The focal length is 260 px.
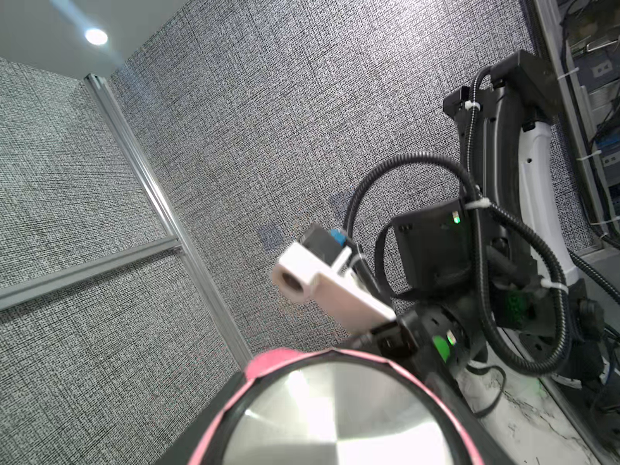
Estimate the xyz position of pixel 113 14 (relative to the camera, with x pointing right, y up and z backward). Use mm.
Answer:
(-445, 465, -640)

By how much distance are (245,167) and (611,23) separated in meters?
0.836

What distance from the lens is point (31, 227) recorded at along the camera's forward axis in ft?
1.825

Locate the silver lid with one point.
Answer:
(336, 414)

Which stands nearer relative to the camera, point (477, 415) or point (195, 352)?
point (477, 415)

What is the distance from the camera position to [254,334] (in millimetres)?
847

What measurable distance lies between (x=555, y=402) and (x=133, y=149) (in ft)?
3.494

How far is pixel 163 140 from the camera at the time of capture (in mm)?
787

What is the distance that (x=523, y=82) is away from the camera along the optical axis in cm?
25.8

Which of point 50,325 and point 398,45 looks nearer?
point 50,325

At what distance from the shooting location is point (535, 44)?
20.43 inches

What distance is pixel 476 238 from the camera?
0.667ft

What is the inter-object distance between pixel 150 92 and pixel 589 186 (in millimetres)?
1116

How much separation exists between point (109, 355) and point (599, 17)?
1.181 m

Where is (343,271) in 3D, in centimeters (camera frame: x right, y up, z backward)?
(2.6, -2.7, -18.9)

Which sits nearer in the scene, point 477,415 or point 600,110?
point 477,415

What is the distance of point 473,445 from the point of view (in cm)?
5.9

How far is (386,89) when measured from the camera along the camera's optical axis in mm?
605
